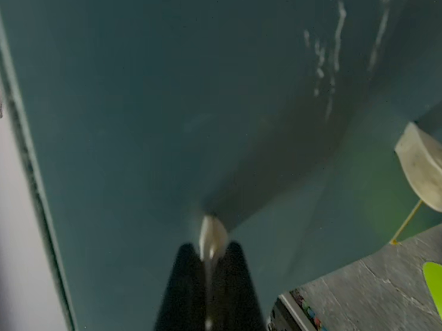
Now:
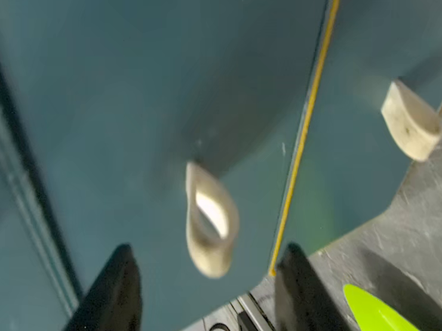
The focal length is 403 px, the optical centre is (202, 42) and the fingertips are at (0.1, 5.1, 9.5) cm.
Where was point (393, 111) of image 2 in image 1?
out of view
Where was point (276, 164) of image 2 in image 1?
out of view
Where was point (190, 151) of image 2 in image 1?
[415, 115]
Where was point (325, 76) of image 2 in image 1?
out of view
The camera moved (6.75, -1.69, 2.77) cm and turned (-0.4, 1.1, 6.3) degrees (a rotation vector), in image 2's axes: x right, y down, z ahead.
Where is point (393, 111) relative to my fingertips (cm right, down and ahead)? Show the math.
Same point in image 1: out of view, so can't triangulate
Estimated depth ≈ 13.9 cm
Right of the camera ≈ 6.6 cm
Down from the camera ≈ 2.2 cm
From the fingertips = (right, down, depth) − fingertips = (6.6, 2.2, 13.9) − (0.1, 5.1, 9.5) = (6.5, -2.9, 4.4) cm
Between the fingers? no
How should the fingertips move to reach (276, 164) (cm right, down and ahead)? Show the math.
Same point in image 1: out of view, so can't triangulate
Estimated depth ≈ 12.7 cm
Right of the camera ≈ 2.3 cm
Down from the camera ≈ 3.6 cm
From the fingertips = (right, down, depth) − fingertips = (2.3, 3.6, 12.7) − (0.1, 5.1, 9.5) = (2.2, -1.5, 3.2) cm
Between the fingers? no
